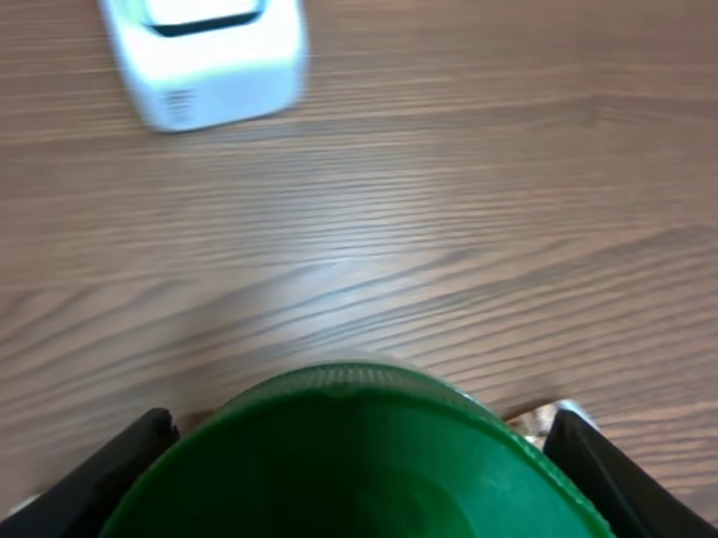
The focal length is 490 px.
**Question:** Pixel 537,269 vs pixel 145,287: how much deeper into the scene is the first? Measure in centimetres. No need to be exact.
**Answer:** 5 cm

**Question:** Pixel 670,293 vs pixel 24,117: how much deeper into the scene is the first? Measure in centimetres. No need to be exact.
**Answer:** 6 cm

**Question:** What depth would a depth sensor at the camera report for pixel 627,284? Measure in centimetres. No need to be exact.
**Answer:** 34 cm

**Question:** Along the viewing direction, how far away is pixel 480,130? Measure in centimetres. No need to be exact.
**Answer:** 33 cm

